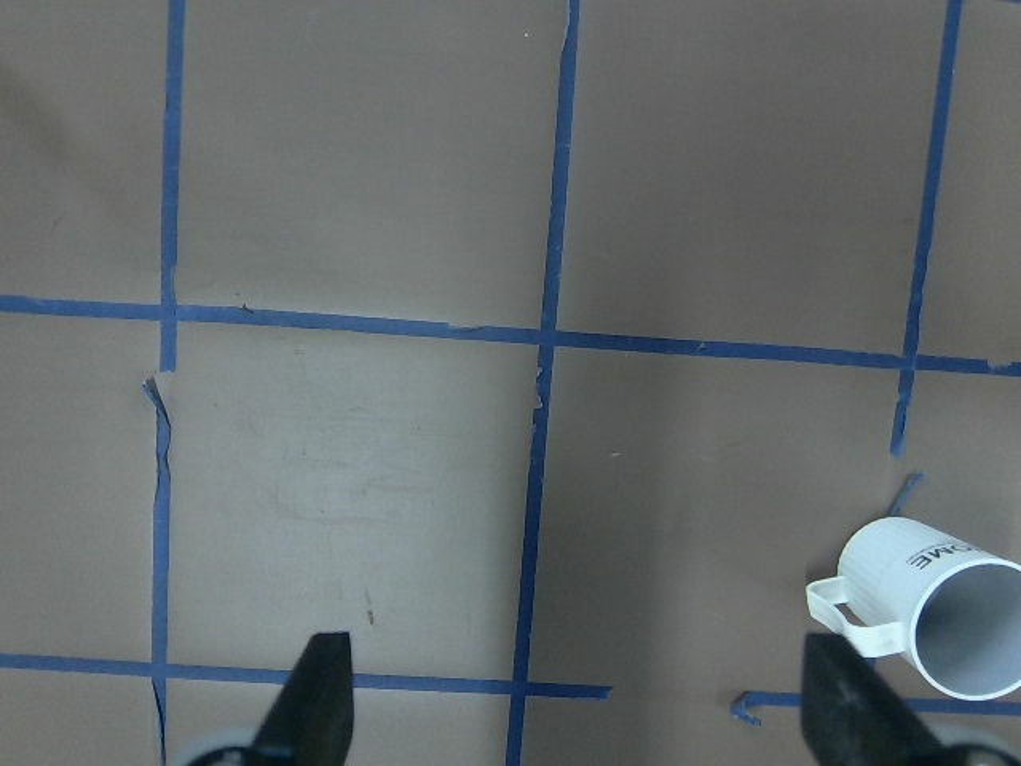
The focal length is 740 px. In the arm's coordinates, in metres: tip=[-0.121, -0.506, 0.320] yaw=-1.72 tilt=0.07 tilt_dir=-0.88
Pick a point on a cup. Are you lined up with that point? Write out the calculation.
Cup: pixel (890, 575)
Spot straight below the gripper: (513, 443)
Gap right in the image ≈ 0.221 m
Gap up in the image ≈ -0.076 m
Image right, in the arm's axes = (cos(yaw), sin(yaw)) = (cos(-1.72), sin(-1.72)) = (-0.149, -0.989)
Image up, in the arm's axes = (-sin(yaw), cos(yaw)) = (0.989, -0.149)
Move = gap right × image right + gap up × image up = 0.221 × (-0.149, -0.989) + (-0.076) × (0.989, -0.149) = (-0.108, -0.207) m
New position = tip + move = (-0.121, -0.506) + (-0.108, -0.207) = (-0.229, -0.713) m
Length of the move = √((-0.108)² + (-0.207)²) = 0.233 m
Lined up (within 0.02 m)? 0.233 ≥ 0.02, so no
